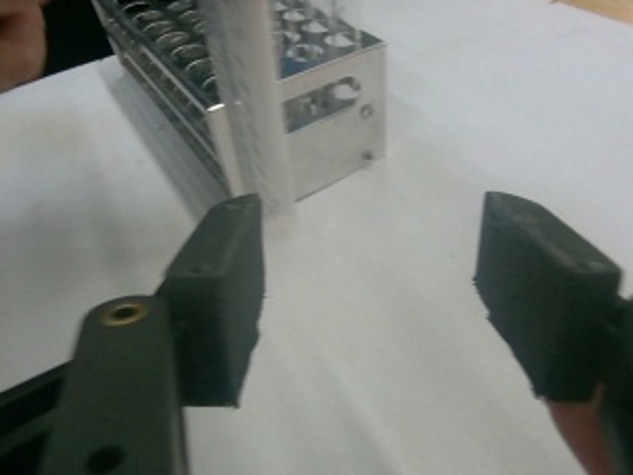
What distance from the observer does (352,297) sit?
0.720 ft

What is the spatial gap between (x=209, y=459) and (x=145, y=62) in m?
0.23

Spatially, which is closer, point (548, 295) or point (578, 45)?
point (548, 295)

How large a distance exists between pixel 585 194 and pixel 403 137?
11.3 cm

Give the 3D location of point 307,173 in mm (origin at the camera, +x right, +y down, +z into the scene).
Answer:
(-4, -36, 260)

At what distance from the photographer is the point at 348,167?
0.28 meters

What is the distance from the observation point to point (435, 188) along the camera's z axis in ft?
0.86

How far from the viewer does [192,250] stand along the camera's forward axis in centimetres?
8.2

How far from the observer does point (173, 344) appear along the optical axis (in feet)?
0.23

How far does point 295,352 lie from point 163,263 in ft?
0.30

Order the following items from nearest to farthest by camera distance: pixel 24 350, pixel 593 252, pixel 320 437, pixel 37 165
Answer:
pixel 593 252 < pixel 320 437 < pixel 24 350 < pixel 37 165

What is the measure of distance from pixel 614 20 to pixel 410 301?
0.34m

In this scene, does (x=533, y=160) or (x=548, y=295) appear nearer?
(x=548, y=295)

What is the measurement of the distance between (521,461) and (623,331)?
0.382 ft

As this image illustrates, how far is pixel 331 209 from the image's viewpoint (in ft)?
0.86

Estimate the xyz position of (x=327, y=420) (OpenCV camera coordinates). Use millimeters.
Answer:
(4, 72, 182)

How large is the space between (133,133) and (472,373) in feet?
0.92

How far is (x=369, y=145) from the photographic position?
10.82 inches

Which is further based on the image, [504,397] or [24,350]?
[24,350]

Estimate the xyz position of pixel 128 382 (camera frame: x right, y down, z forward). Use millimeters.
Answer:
(-23, 18, 58)

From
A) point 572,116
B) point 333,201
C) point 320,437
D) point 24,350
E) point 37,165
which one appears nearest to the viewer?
point 320,437

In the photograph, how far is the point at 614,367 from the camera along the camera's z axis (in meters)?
0.07

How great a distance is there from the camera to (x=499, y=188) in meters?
0.26
